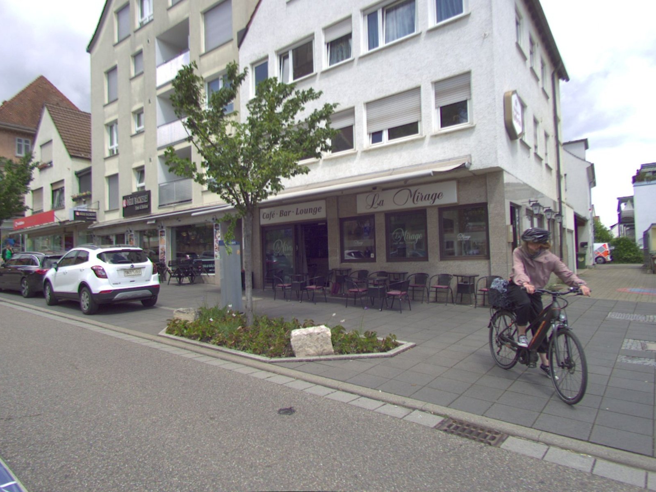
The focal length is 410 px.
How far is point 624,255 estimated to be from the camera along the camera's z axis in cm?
4122

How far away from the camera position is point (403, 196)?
1145 cm

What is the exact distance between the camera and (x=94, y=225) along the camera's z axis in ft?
68.0

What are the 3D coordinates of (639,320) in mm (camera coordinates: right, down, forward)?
(5906, 1366, 8219)

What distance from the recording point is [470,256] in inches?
415

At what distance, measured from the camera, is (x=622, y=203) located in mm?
46720

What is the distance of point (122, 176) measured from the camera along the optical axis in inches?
783

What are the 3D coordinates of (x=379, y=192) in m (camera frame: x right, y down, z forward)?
(1.46, -1.50, 11.88)

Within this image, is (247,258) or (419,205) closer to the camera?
(247,258)

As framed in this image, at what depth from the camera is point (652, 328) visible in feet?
24.0

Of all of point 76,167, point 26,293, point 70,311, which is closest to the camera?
point 70,311

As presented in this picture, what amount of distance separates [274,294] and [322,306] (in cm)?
291

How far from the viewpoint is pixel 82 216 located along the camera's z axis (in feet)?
66.8

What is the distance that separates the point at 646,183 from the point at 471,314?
148 ft

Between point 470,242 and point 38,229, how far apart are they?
26.7m

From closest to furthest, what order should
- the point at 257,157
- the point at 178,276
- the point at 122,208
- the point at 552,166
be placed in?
the point at 257,157 < the point at 552,166 < the point at 178,276 < the point at 122,208

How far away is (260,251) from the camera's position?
14.7m

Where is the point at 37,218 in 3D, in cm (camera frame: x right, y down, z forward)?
(-1798, -165, 2417)

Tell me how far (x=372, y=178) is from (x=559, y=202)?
9.91 meters

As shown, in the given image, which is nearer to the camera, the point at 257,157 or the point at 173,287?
the point at 257,157

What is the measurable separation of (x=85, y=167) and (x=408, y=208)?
69.3ft

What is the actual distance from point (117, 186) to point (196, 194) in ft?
22.1

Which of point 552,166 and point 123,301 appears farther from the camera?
point 552,166
